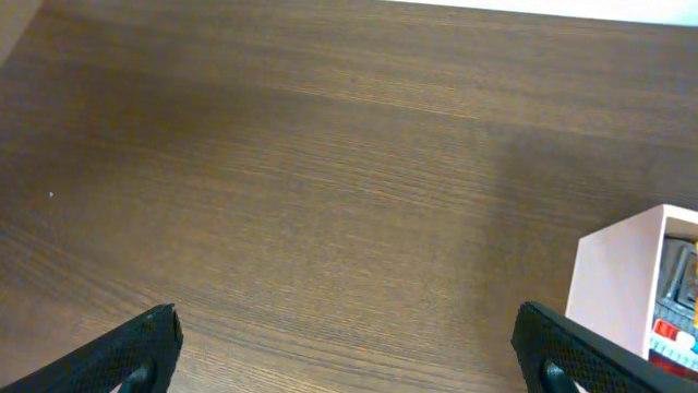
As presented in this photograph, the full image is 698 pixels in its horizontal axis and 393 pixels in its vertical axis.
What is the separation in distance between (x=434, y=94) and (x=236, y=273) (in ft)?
0.903

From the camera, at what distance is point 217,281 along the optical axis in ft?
1.113

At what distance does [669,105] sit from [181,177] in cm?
50.5

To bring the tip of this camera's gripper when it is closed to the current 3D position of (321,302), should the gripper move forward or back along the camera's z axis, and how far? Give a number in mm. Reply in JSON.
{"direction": "forward", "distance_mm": 227}

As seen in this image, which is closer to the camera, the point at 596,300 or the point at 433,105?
the point at 596,300

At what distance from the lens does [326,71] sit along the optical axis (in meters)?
0.407

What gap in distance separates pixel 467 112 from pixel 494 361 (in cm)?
23.7

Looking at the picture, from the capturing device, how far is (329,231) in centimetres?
34.3

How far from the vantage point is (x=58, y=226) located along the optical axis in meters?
0.379

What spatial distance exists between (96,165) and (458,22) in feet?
1.470

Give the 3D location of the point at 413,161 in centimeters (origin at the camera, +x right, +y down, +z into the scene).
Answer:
(6.4, -3.6, 35.8)

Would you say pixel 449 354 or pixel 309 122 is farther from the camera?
pixel 309 122

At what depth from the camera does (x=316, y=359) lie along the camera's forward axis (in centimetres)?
30.6

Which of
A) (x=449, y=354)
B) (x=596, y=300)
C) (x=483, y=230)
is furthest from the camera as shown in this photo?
(x=483, y=230)

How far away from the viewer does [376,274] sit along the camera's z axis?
325 millimetres

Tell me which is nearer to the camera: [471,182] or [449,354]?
[449,354]

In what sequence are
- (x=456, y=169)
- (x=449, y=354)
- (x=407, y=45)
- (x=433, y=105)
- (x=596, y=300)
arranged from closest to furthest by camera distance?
(x=596, y=300) < (x=449, y=354) < (x=456, y=169) < (x=433, y=105) < (x=407, y=45)

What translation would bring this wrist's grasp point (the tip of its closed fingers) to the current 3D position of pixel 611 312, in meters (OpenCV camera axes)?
(0.175, 0.043, 0.137)

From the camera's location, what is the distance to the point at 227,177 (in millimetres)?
375

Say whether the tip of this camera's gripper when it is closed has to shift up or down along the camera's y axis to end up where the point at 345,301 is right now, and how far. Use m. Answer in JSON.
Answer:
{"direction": "down", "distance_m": 0.061}

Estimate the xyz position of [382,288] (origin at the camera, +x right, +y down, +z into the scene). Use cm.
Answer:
(2.9, 8.3, 32.0)

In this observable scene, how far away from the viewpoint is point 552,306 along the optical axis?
300mm

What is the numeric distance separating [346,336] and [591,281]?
202 mm

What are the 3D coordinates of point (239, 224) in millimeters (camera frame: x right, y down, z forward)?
(-111, 27, 356)

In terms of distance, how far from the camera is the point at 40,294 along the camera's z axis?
0.355 metres

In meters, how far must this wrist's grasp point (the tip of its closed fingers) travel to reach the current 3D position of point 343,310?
0.233

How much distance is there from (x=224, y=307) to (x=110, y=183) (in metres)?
0.198
